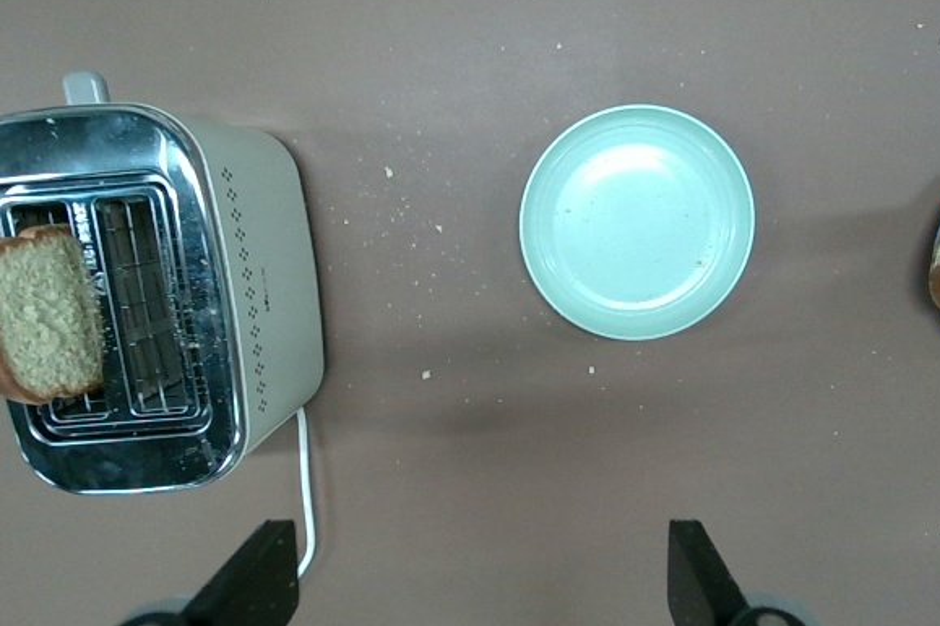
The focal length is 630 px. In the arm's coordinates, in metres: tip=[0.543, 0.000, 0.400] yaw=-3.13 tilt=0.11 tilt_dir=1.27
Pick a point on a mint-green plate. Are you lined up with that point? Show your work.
Mint-green plate: pixel (638, 221)
Going straight down, the gripper lands at: (528, 280)
Offset right in the image ≈ 0.097 m
Offset up in the image ≈ 0.051 m
Image right, in the arm's axes = (cos(yaw), sin(yaw)) = (cos(-3.13), sin(-3.13)) = (-1.000, -0.012)
Image up, in the arm's axes = (-sin(yaw), cos(yaw)) = (0.012, -1.000)
Move = offset right · image right + offset up · image up = 0.097 · (-1.000, -0.012) + 0.051 · (0.012, -1.000) = (-0.096, -0.052) m
Goal = tip + move = (0.543, 0.000) + (-0.096, -0.052) = (0.447, -0.052) m
Length of the move = √((-0.096)² + (-0.052)²) = 0.109 m
Lined up (within 0.02 m)? 0.109 ≥ 0.02, so no
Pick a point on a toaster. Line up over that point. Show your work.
Toaster: pixel (245, 255)
Going straight down, the gripper lands at: (528, 280)
Offset right in the image ≈ -0.184 m
Offset up in the image ≈ 0.043 m
Image right, in the arm's axes = (cos(yaw), sin(yaw)) = (cos(-3.13), sin(-3.13)) = (-1.000, -0.012)
Image up, in the arm's axes = (-sin(yaw), cos(yaw)) = (0.012, -1.000)
Move = offset right · image right + offset up · image up = -0.184 · (-1.000, -0.012) + 0.043 · (0.012, -1.000) = (0.185, -0.041) m
Goal = tip + move = (0.543, 0.000) + (0.185, -0.041) = (0.728, -0.041) m
Length of the move = √(0.185² + (-0.041)²) = 0.189 m
Lined up to begin with (within 0.02 m)? 0.189 ≥ 0.02, so no
